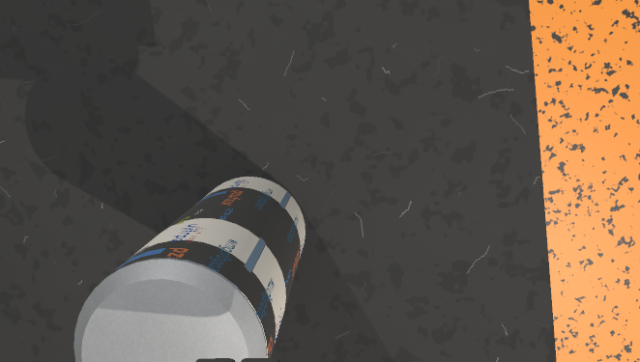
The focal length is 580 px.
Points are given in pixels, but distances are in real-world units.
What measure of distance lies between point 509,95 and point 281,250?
0.132 metres

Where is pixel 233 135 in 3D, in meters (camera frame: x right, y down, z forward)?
(-0.042, -0.022, 0.276)

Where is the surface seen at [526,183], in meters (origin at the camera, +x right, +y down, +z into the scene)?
(0.096, 0.001, 0.272)

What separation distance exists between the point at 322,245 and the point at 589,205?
12.7cm

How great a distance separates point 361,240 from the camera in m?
0.282

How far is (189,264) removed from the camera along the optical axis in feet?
0.494

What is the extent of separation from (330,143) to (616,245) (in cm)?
14.4

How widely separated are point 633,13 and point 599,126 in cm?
5.1

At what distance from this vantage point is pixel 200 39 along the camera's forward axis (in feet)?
0.881

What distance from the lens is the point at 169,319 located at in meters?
0.150

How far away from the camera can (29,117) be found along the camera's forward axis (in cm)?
28.0

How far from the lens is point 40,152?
0.928 ft

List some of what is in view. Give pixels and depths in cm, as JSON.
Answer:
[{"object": "can", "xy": [193, 294], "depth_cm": 14.8}]

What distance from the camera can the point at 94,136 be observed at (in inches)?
11.02

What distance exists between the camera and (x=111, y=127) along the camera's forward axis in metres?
0.279
